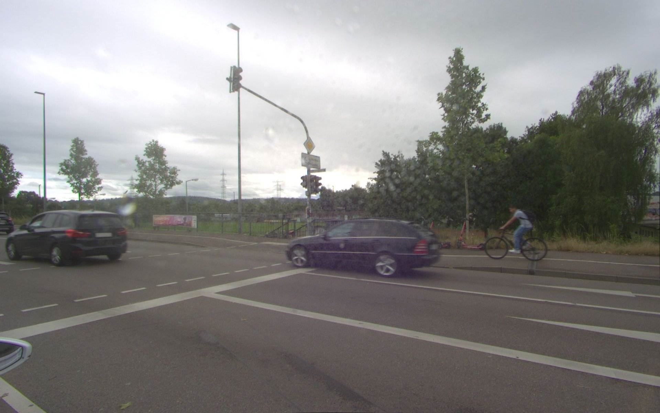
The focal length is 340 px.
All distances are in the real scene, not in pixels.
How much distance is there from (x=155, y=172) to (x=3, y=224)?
32.8 ft

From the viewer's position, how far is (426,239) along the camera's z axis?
26.3 ft

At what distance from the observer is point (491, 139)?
3780cm

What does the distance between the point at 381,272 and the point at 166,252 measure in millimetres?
8912

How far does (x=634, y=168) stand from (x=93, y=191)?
5030 centimetres

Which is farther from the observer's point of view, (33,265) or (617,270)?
(33,265)

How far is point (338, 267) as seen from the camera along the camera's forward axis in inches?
391

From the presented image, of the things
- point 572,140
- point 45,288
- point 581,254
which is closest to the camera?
point 45,288

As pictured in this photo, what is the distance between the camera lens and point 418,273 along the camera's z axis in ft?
29.8

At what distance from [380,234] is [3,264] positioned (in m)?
11.0

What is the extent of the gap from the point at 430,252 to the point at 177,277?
19.9ft

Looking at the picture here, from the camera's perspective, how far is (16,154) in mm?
37483

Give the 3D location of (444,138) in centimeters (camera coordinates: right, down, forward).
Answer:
(556, -347, 1636)

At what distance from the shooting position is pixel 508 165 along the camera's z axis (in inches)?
1371

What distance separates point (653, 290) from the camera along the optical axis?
705 centimetres

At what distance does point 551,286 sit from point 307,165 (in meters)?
10.9

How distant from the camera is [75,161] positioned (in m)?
31.8

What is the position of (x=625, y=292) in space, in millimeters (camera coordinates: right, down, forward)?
(6016, 1559, 6894)

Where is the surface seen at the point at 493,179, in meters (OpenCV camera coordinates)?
(16.81, -3.32, 34.85)

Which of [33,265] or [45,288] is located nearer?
[45,288]

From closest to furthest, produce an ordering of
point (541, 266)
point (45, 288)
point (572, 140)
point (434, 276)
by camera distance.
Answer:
point (45, 288) < point (434, 276) < point (541, 266) < point (572, 140)

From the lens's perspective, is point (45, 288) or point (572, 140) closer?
point (45, 288)

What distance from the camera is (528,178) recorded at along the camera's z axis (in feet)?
122
